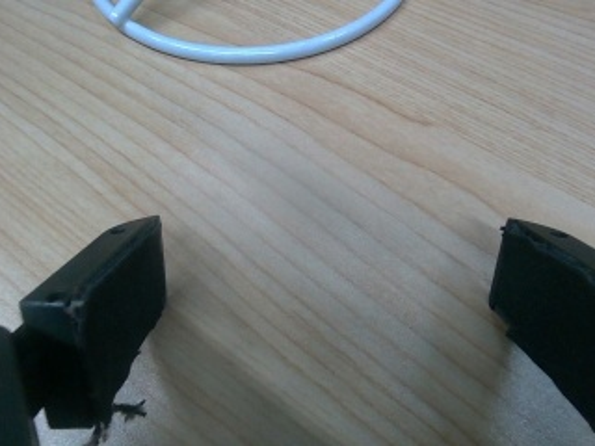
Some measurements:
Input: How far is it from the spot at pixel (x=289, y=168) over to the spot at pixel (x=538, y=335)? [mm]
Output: That's roughly 101 millimeters.
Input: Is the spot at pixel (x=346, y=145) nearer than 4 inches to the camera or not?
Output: No
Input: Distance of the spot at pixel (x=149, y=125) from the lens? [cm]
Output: Approximately 16.7 centimeters.
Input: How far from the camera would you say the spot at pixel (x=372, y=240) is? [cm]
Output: Approximately 14.5 centimeters.
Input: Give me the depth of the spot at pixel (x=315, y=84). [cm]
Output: It's roughly 17.6 centimeters from the lens.
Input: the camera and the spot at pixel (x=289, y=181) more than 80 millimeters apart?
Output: Yes
